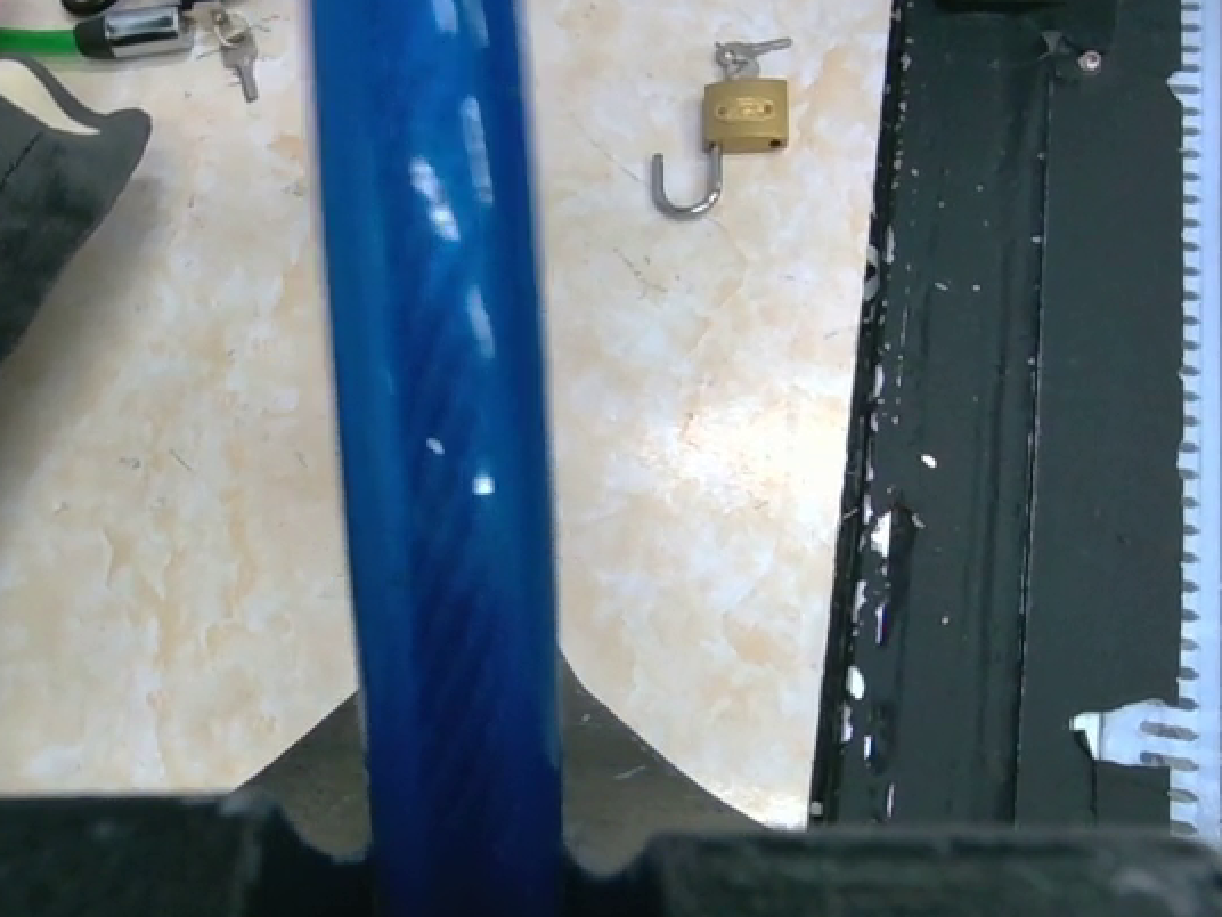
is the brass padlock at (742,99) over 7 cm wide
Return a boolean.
False
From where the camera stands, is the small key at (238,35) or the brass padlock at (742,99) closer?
The brass padlock
